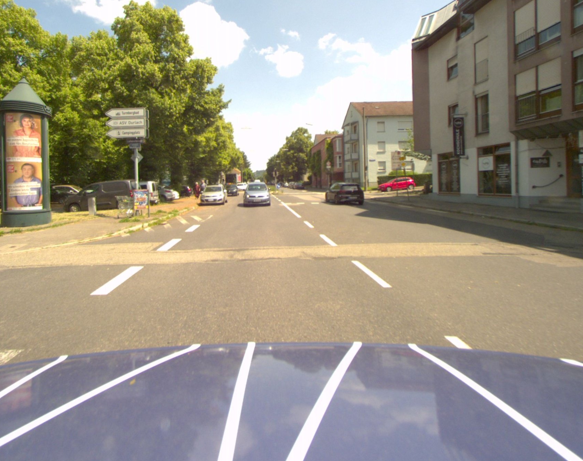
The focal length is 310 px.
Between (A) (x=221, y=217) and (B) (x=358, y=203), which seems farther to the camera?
(B) (x=358, y=203)

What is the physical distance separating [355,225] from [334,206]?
963 centimetres

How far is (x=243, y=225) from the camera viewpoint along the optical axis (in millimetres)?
12417

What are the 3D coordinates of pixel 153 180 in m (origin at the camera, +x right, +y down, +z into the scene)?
(-10.10, -3.59, 21.42)

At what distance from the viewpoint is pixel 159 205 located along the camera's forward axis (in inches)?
805

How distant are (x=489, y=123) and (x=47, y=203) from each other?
69.6 feet

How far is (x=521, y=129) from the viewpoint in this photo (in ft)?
47.3

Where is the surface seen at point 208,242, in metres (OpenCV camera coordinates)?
(-2.37, 0.33, 8.75)

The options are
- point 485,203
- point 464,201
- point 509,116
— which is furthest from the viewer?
point 464,201

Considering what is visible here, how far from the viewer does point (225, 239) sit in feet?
30.7

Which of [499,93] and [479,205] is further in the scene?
[479,205]

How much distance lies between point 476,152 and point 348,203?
723 centimetres

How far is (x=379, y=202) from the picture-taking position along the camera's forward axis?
25332mm

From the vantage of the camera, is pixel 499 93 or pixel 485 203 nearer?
pixel 499 93

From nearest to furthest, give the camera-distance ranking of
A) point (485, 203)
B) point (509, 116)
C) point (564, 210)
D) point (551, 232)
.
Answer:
1. point (551, 232)
2. point (564, 210)
3. point (509, 116)
4. point (485, 203)

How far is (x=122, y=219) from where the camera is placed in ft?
44.2

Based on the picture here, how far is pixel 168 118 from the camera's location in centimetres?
1747

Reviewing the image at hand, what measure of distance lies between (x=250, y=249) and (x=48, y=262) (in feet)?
16.0

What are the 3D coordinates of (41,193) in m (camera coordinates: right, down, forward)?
(-9.02, -1.29, 10.13)

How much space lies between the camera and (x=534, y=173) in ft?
49.3

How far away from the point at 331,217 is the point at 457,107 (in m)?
10.8

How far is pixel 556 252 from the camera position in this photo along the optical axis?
28.2 feet

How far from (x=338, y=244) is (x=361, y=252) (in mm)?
1007
